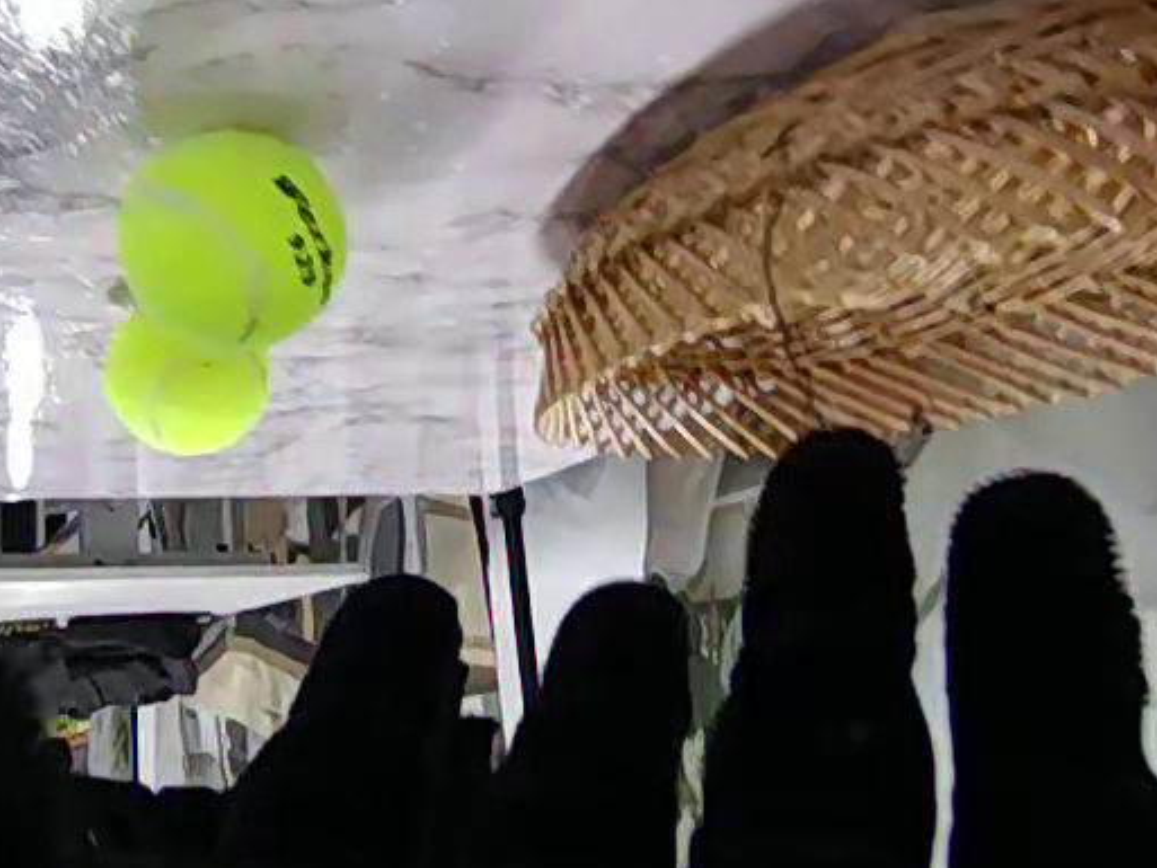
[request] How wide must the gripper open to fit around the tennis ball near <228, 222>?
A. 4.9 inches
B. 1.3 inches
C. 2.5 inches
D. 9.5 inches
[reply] C
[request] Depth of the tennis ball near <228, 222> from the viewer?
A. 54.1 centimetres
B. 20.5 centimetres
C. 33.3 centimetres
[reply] C
